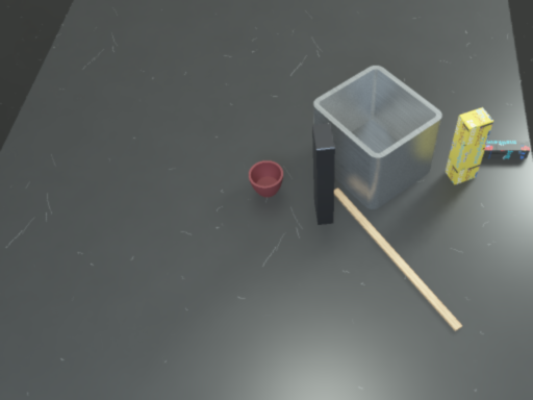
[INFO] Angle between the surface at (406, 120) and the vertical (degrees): 0°
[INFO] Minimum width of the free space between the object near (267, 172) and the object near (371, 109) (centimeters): 5.9 centimeters
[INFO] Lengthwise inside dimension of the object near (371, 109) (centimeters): 11.1 centimeters
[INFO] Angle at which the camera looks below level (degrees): 54°
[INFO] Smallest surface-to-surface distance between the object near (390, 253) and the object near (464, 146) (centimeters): 12.8 centimeters
